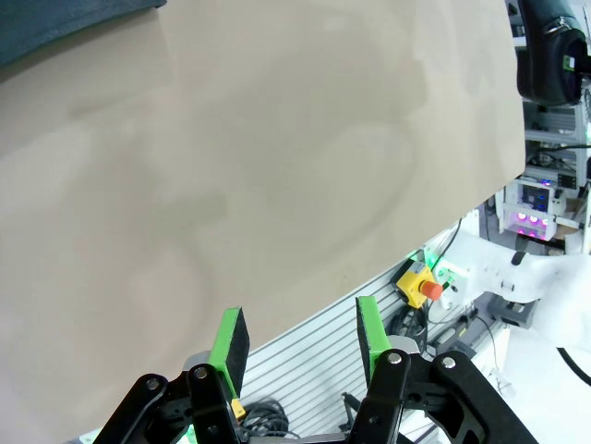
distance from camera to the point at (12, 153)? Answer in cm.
22.9

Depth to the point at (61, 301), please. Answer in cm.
28.4

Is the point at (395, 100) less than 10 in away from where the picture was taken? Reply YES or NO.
NO

